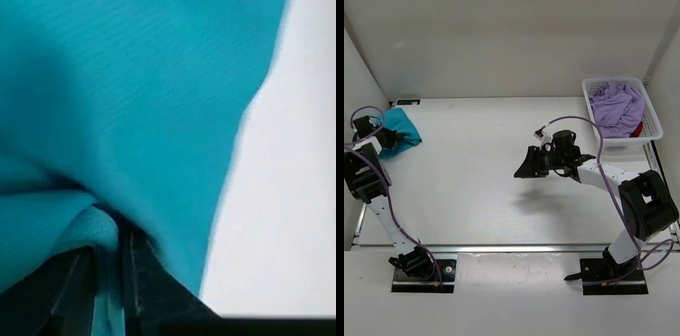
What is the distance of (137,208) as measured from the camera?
145 mm

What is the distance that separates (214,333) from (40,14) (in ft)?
0.335

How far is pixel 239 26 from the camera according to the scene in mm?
171

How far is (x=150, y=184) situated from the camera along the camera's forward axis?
0.153 meters

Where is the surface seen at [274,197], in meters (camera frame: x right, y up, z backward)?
(0.061, -0.017, -0.297)

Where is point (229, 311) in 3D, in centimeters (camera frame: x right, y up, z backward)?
(3.6, -8.5, -29.9)

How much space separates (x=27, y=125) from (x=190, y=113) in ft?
0.182

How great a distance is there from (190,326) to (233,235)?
9.55 inches

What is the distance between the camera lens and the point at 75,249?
0.398ft

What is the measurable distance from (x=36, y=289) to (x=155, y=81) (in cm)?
7.3

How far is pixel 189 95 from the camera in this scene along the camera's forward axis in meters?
0.158

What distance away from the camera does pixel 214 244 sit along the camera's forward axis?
0.850 ft

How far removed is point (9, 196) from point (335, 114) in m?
0.252

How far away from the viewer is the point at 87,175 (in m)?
0.134

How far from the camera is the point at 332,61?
29.9 centimetres

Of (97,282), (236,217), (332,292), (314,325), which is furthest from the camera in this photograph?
(332,292)

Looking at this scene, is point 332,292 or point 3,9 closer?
point 3,9

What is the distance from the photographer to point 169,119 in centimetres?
15.4

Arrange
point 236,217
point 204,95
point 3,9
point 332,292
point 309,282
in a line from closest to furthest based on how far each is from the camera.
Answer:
1. point 3,9
2. point 204,95
3. point 236,217
4. point 309,282
5. point 332,292

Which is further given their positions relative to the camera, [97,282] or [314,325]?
[97,282]

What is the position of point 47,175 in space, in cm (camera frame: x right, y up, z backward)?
(-3.3, -0.2, -13.4)

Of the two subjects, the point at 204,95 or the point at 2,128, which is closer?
the point at 2,128

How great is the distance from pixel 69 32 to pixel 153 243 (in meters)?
0.067
